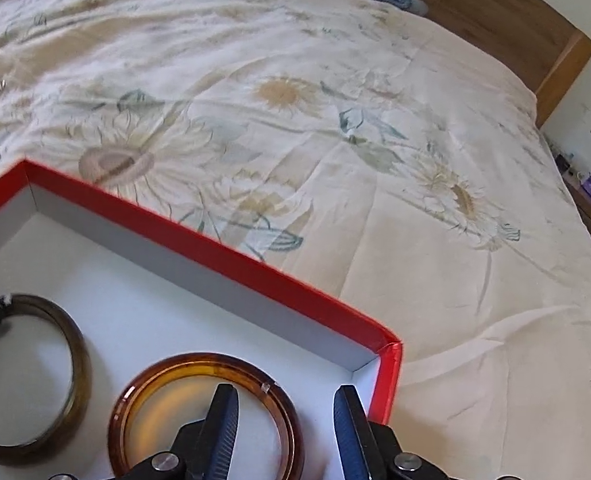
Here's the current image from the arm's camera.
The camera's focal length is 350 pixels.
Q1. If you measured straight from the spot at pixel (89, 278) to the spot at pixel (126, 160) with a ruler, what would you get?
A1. 92 mm.

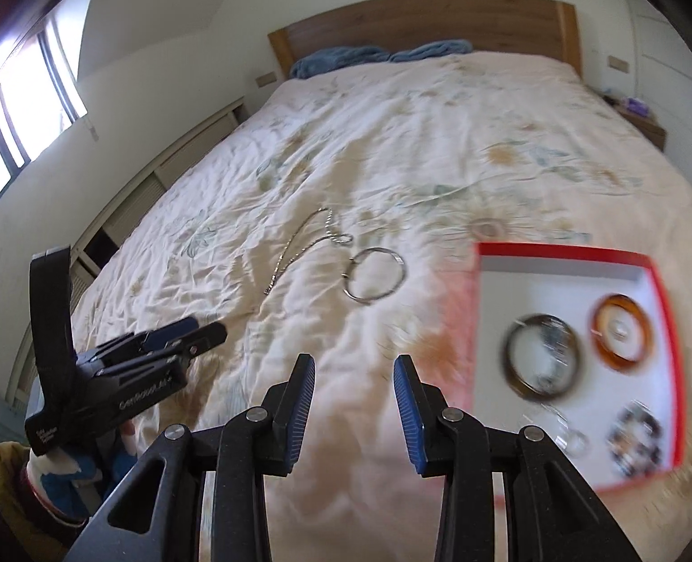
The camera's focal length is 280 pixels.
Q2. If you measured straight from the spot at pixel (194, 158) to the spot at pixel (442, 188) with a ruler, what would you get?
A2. 1724 mm.

